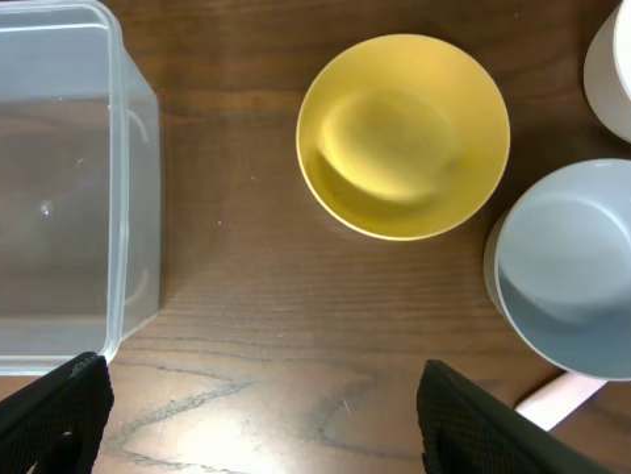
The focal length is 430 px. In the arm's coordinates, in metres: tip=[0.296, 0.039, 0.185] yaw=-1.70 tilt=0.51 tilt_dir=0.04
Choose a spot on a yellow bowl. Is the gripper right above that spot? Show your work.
Yellow bowl: at (402, 124)
Where the gripper would land: (286, 309)
Offset right in the image ≈ 0.078 m
Offset up in the image ≈ 0.124 m
Image right, in the arm's axes = (cos(yaw), sin(yaw)) = (cos(-1.70), sin(-1.70)) = (-0.129, -0.992)
Image up, in the arm's axes = (-sin(yaw), cos(yaw)) = (0.992, -0.129)
Move = offset right · image right + offset up · image up = 0.078 · (-0.129, -0.992) + 0.124 · (0.992, -0.129) = (0.113, -0.093) m
Target = tip + move = (0.296, 0.039) + (0.113, -0.093) = (0.409, -0.054) m
Length of the move = √(0.113² + (-0.093)²) = 0.146 m
Lined up (within 0.02 m)? 0.146 ≥ 0.02, so no
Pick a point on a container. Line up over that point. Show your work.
Container: at (0, 111)
Where the gripper would land: (286, 309)
Offset right in the image ≈ -0.212 m
Offset up in the image ≈ 0.141 m
Image right, in the arm's axes = (cos(yaw), sin(yaw)) = (cos(-1.70), sin(-1.70)) = (-0.129, -0.992)
Image up, in the arm's axes = (-sin(yaw), cos(yaw)) = (0.992, -0.129)
Move = offset right · image right + offset up · image up = -0.212 · (-0.129, -0.992) + 0.141 · (0.992, -0.129) = (0.167, 0.192) m
Target = tip + move = (0.296, 0.039) + (0.167, 0.192) = (0.463, 0.231) m
Length of the move = √(0.167² + 0.192²) = 0.254 m
Lined up before the move (within 0.02 m)? 0.254 ≥ 0.02, so no
